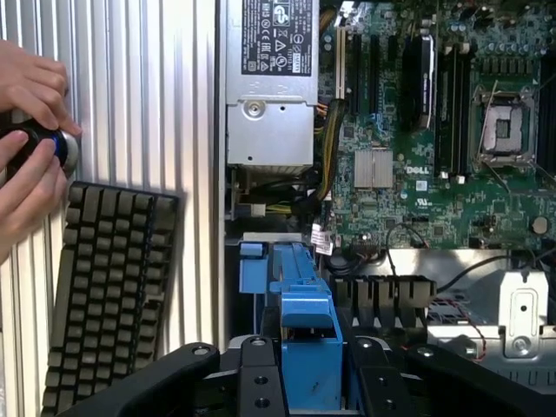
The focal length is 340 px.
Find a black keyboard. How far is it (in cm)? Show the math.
Location: (118, 234)
Edge pixels: (56, 298), (161, 311)
Size in the image = sqrt((161 - 56)^2 + (311 - 298)^2) = 106 px
Physical size ≈ 12.1 cm
Distance from the camera = focal length * physical size / size in the image = 340 * 12.1 / 106 = 38.8 cm
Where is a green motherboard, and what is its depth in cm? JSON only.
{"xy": [456, 173], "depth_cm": 39.0}
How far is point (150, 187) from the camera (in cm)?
42.0
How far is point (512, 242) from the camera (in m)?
0.411
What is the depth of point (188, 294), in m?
0.424
